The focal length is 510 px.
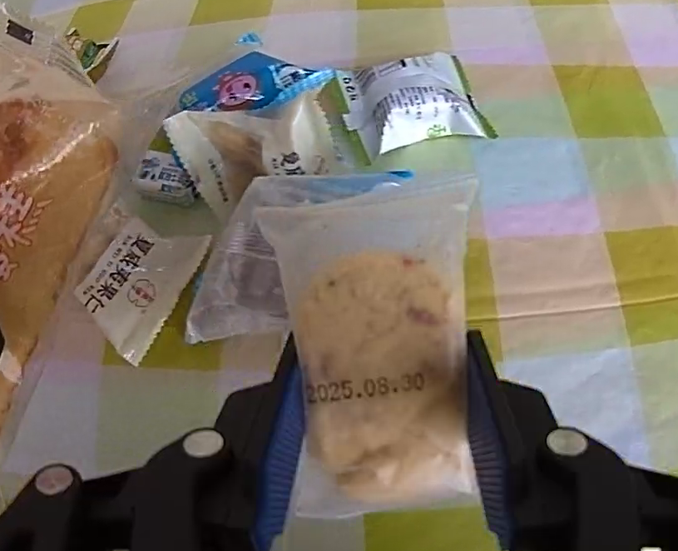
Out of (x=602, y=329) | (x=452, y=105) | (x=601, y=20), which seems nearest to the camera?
(x=602, y=329)

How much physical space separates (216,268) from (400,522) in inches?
4.52

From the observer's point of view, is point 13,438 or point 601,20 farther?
point 601,20

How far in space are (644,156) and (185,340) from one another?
0.240 m

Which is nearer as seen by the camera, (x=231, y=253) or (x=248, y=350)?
(x=231, y=253)

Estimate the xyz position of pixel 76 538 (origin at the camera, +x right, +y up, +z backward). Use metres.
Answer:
(-0.041, -0.041, -0.064)

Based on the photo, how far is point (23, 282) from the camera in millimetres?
97

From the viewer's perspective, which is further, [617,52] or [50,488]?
[617,52]

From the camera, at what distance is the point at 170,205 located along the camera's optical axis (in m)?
0.240

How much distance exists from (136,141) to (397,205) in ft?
0.671

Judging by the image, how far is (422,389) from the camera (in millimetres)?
107

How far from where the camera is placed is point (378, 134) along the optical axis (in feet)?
0.742

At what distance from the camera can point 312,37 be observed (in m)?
0.285

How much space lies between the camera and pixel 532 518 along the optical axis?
0.067 meters

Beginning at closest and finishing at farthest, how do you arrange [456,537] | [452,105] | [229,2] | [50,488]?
[50,488] → [456,537] → [452,105] → [229,2]

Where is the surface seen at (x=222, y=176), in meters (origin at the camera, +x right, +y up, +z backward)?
(-0.050, 0.042, -0.212)

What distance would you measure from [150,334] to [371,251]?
0.432 feet

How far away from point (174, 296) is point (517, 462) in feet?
0.552

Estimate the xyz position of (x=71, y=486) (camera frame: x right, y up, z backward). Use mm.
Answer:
(-44, -35, -71)

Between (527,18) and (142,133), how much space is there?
9.50 inches

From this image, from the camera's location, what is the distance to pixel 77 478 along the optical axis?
0.241 feet

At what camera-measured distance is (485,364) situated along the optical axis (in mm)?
102

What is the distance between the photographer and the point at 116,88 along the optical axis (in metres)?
0.284
